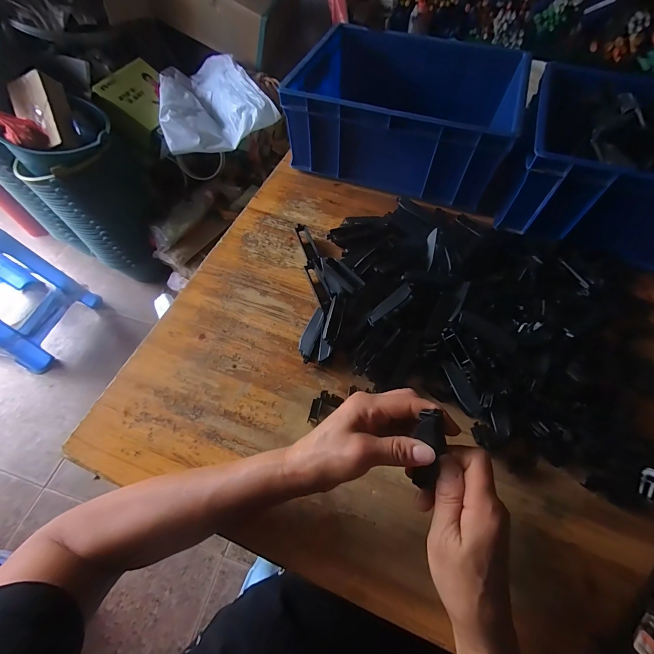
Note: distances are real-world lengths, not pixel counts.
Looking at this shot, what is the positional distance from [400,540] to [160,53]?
66.05 inches

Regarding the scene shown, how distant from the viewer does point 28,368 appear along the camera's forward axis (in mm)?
1126

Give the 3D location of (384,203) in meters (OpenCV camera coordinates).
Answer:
(0.094, -0.202, 0.515)

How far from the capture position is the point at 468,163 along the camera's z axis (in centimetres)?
44.2

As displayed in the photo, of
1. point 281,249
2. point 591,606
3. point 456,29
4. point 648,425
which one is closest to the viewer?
point 591,606

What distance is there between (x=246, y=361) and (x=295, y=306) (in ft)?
0.316

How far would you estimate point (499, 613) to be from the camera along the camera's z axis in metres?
0.209

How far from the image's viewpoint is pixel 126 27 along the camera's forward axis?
3.606 ft

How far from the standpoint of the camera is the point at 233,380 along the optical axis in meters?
0.367

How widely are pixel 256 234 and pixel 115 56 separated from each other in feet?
4.014

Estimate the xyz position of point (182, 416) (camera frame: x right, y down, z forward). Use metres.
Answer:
(-0.159, 0.098, 0.346)

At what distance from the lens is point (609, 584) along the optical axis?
0.269 m

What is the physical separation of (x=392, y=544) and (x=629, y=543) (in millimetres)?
210

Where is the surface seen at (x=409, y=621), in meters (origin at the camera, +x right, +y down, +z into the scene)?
(0.068, 0.244, 0.261)

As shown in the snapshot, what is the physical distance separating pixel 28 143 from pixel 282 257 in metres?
0.983

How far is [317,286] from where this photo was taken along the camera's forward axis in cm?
41.9

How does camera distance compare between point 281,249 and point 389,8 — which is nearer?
point 281,249

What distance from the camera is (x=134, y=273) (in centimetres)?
130.1

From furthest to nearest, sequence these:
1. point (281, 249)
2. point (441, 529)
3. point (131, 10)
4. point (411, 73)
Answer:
point (131, 10), point (411, 73), point (281, 249), point (441, 529)

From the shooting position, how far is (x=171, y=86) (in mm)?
1090

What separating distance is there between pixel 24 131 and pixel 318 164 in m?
0.949

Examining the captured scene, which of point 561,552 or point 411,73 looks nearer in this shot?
point 561,552

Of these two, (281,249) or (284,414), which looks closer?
(284,414)
